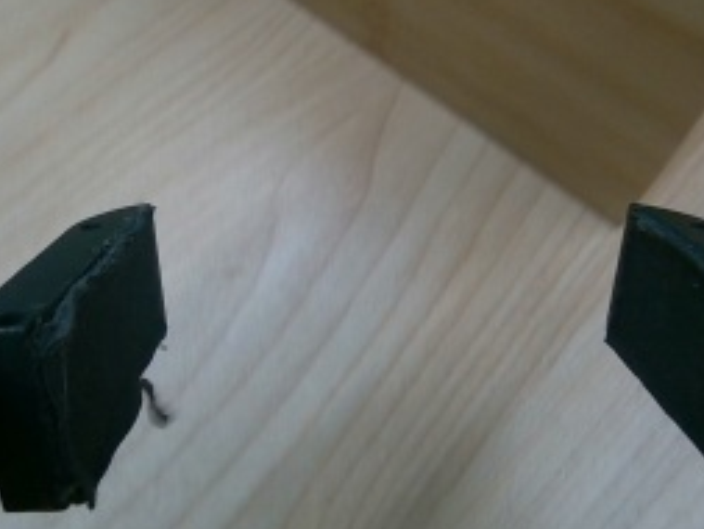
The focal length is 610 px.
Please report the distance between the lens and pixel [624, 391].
It's 0.14 metres away.

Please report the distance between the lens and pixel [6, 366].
It's 0.06 metres away.

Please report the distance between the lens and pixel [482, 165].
It's 0.17 metres away.

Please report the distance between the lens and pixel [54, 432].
It's 0.07 metres away.

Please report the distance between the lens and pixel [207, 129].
It's 0.18 metres away.

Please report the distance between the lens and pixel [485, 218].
It's 0.16 metres away.

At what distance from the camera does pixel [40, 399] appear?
Roughly 0.06 metres from the viewpoint.

